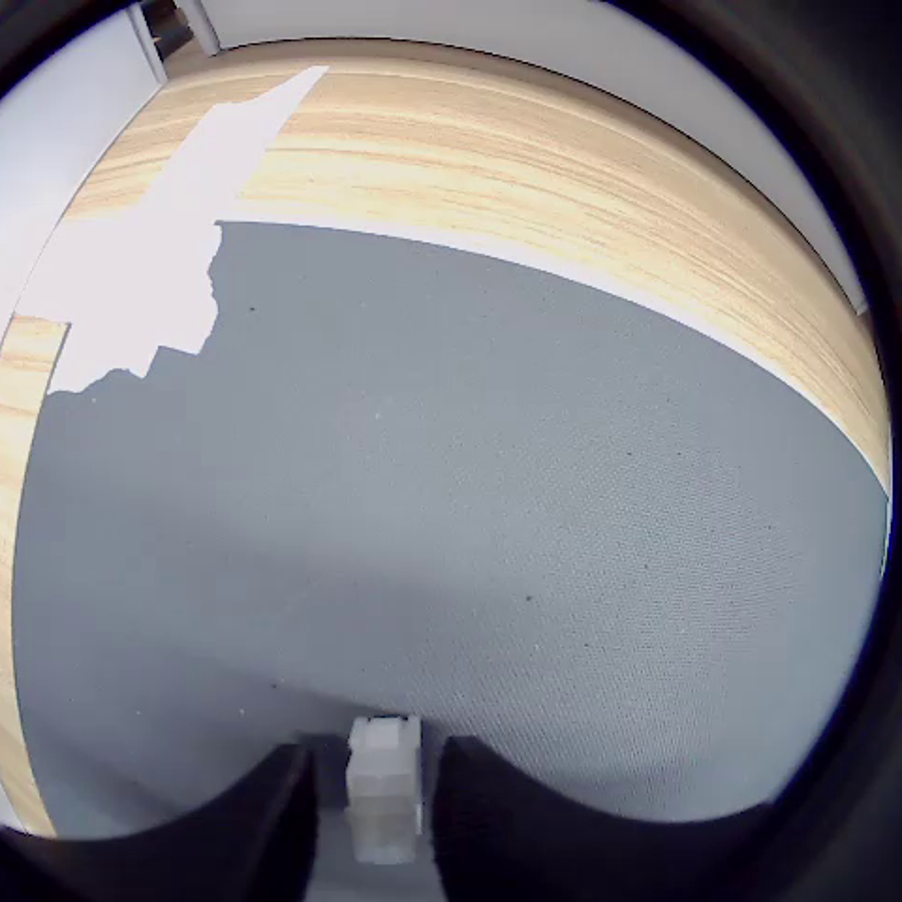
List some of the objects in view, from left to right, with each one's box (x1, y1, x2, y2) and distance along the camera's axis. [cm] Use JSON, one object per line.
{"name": "gray mat", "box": [15, 224, 885, 836], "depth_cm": 9.0}
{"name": "torn white paper", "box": [17, 66, 327, 391], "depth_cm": 10.6}

